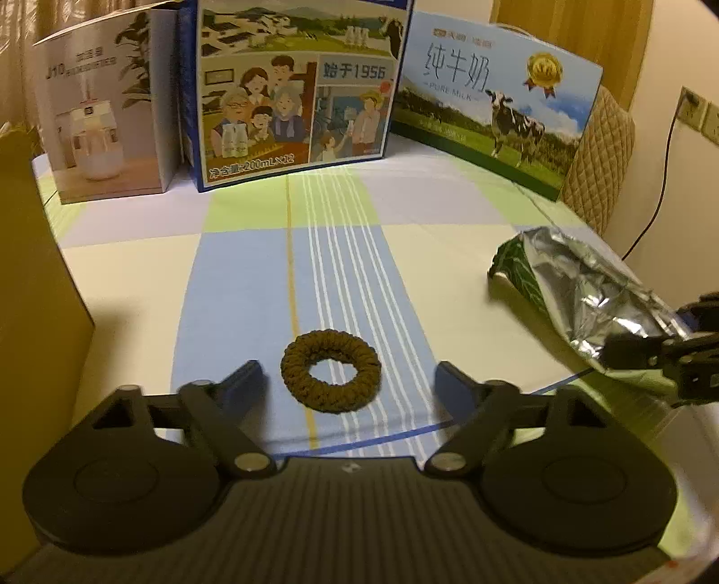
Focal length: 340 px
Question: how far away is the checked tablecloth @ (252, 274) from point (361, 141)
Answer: ~8.7 inches

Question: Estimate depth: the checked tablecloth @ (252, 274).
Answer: ~8.5 inches

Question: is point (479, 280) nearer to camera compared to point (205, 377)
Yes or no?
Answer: no

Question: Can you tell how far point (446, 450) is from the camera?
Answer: ~2.5 inches

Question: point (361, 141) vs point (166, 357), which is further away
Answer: point (361, 141)

